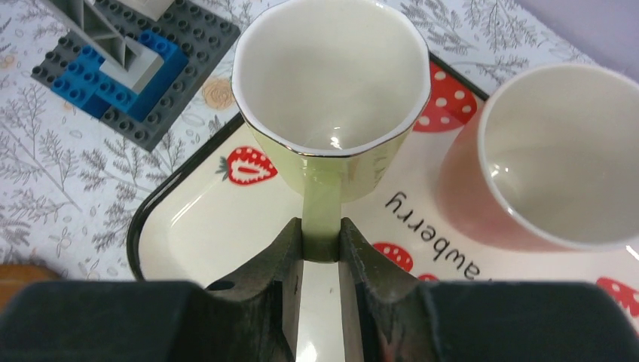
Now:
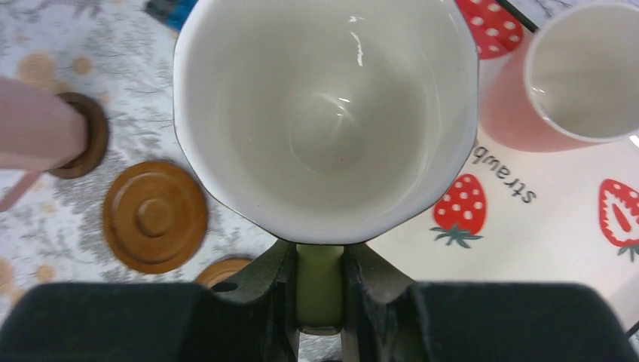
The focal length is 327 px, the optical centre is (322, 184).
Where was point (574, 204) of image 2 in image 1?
hidden
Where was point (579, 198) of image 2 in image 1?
hidden
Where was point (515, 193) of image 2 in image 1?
hidden
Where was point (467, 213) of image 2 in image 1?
hidden
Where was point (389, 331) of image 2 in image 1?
on the gripper
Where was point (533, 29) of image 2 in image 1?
[485, 98]
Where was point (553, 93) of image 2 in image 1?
[519, 171]
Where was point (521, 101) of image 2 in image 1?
[477, 187]
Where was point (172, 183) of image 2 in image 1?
hidden
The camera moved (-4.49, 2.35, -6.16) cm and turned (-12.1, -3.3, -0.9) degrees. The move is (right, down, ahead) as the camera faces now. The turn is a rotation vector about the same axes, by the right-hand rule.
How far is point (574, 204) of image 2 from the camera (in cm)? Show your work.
Same point in image 1: hidden, so can't triangulate
Depth by eye ≈ 27.9 cm
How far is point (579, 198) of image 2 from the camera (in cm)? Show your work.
Same point in image 1: hidden, so can't triangulate
Depth by eye ≈ 27.8 cm
